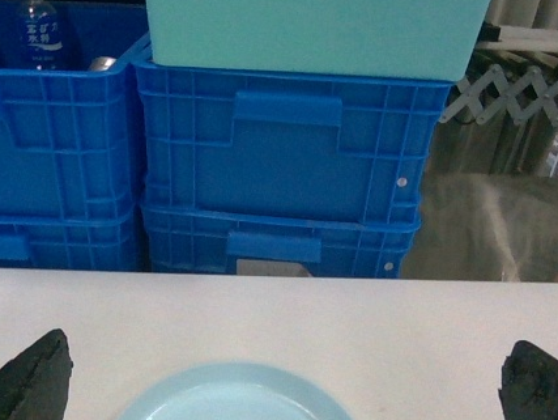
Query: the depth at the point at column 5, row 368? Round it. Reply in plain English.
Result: From the viewpoint of this photo, the point at column 5, row 368 is 8 cm away.
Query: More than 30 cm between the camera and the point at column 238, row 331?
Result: yep
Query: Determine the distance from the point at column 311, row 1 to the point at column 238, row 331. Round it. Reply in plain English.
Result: The point at column 238, row 331 lies at a distance from the point at column 311, row 1 of about 31 cm.
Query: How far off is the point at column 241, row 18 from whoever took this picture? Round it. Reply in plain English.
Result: Relative to the camera, the point at column 241, row 18 sits at a depth of 48 cm.
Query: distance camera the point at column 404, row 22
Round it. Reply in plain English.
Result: The point at column 404, row 22 appears at a camera distance of 49 cm.
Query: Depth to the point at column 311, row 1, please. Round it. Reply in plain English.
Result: In this image, the depth of the point at column 311, row 1 is roughly 47 cm.
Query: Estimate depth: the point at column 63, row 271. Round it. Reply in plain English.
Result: The point at column 63, row 271 appears at a camera distance of 54 cm.
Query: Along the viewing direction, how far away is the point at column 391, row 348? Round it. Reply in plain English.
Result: Looking through the camera, the point at column 391, row 348 is about 49 cm away.
